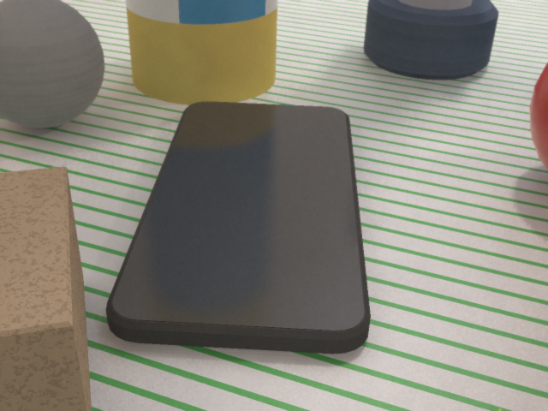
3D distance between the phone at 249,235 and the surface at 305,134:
8.0 cm.
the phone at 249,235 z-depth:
22.4 cm.
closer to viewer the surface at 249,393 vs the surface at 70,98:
The surface at 249,393.
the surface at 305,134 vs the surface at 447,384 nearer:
The surface at 447,384.
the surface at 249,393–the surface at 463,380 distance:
5.7 cm.
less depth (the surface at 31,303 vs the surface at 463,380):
The surface at 31,303.
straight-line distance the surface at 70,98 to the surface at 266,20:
10.3 cm.
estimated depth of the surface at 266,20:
33.0 cm.
